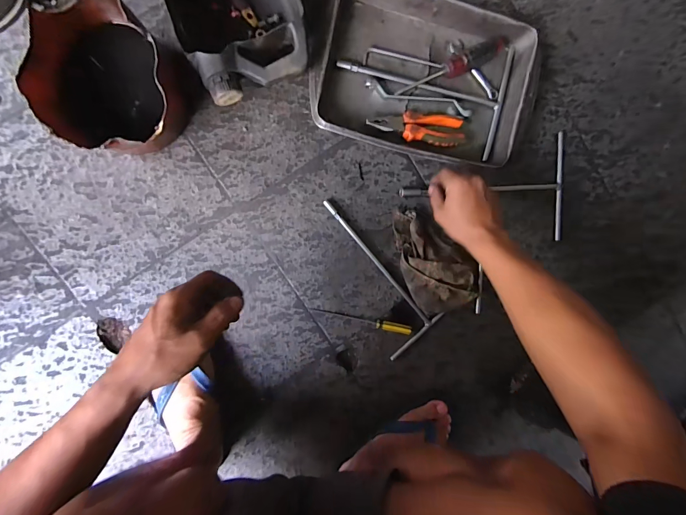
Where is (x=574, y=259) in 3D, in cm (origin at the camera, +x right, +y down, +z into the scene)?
(42.5, 0.4, 62.2)

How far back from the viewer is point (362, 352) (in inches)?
24.34

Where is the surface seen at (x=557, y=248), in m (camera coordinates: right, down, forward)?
(0.396, -0.017, 0.626)

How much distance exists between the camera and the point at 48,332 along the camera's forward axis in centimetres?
54.8

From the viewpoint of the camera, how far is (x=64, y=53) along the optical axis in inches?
17.19

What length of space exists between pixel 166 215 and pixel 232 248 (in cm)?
11.6

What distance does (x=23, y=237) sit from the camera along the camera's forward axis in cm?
53.1

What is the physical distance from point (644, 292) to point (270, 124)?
731mm

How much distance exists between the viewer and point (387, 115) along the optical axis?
0.572 m

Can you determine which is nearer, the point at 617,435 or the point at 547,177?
the point at 617,435

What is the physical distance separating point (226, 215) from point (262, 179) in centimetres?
8.4

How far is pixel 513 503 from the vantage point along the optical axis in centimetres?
25.9

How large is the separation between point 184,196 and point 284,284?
0.217 m

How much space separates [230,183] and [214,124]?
0.315 ft

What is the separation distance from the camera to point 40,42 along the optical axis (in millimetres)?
420

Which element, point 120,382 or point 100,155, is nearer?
point 120,382

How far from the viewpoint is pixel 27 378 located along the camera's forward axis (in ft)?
1.805

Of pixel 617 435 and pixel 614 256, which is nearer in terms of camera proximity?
pixel 617 435

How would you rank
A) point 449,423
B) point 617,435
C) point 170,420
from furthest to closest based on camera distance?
point 449,423, point 170,420, point 617,435

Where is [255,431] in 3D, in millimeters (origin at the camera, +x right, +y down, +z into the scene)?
(-157, 311, 608)

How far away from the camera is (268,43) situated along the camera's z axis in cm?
48.5

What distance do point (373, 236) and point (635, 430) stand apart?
1.363ft

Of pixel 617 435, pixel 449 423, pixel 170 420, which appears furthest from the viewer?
pixel 449 423
